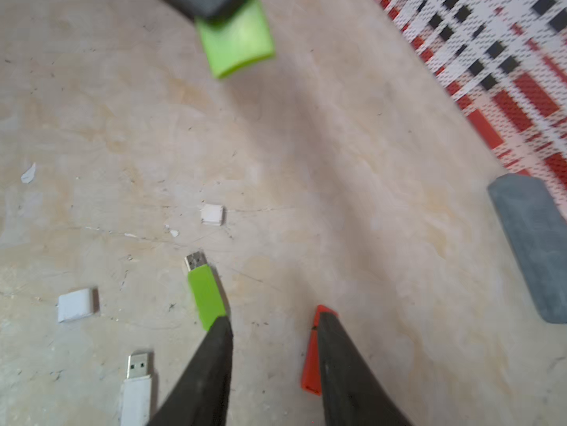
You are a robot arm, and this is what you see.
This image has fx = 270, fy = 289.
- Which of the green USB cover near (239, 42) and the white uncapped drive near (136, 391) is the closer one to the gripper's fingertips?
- The green USB cover.
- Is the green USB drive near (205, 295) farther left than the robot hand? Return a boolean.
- True
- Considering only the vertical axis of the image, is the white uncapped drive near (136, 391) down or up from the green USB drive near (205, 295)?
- Down.
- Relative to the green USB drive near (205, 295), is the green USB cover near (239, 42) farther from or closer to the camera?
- Closer.
